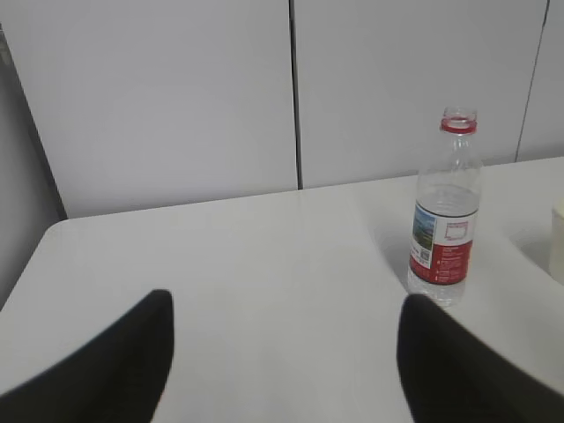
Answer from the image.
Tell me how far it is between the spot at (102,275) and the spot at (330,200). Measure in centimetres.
distance from the spot at (102,275) to the spot at (330,200) is roughly 35.1 centimeters
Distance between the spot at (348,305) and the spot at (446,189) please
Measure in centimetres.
A string stretched from the spot at (348,305) to the spot at (446,189) would measure 16.8 centimeters.
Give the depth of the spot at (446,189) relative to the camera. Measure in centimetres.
The estimated depth of the spot at (446,189) from the camera is 41.5 centimeters.
